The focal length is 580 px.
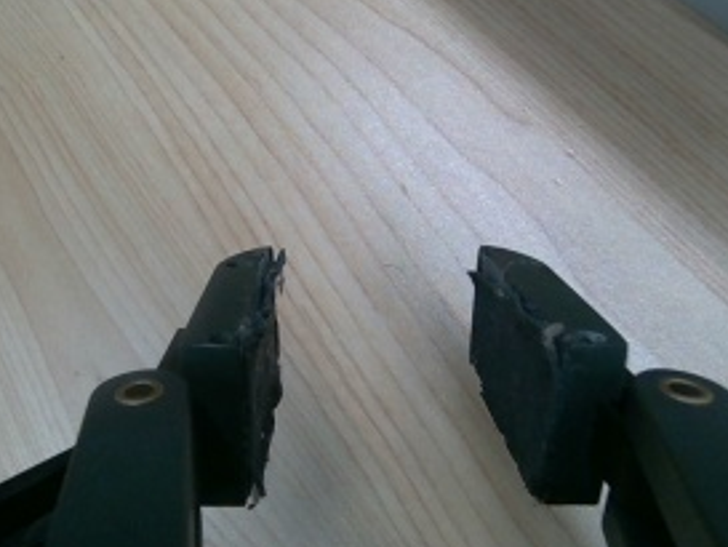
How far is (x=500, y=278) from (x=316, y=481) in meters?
0.072

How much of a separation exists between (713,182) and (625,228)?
2.2 cm

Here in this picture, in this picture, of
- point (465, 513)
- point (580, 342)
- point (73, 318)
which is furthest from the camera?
point (73, 318)

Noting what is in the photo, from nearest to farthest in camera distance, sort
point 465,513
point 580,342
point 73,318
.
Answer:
point 580,342
point 465,513
point 73,318

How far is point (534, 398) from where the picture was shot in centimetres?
7.9

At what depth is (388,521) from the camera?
129 mm

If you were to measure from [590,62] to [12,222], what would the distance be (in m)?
0.170

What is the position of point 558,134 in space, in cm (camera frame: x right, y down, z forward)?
(4.8, -3.4, 14.5)

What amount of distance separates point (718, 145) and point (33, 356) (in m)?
0.182

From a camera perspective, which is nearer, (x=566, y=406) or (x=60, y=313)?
(x=566, y=406)

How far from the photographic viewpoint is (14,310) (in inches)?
6.36

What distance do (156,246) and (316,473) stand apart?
2.96 inches

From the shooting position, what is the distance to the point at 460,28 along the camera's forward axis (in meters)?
0.158

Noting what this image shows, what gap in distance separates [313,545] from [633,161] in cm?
11.5

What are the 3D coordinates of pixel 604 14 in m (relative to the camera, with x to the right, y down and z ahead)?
(0.061, -0.066, 0.151)

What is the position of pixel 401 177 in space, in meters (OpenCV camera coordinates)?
(0.009, -0.025, 0.150)

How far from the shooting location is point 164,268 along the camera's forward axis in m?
0.156

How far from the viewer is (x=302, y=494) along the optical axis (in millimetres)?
133

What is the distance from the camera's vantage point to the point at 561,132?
5.69 inches

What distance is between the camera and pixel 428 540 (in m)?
0.126

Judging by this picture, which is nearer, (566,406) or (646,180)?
(566,406)

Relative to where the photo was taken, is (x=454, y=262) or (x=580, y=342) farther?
(x=454, y=262)

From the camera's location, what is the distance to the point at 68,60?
0.602 ft
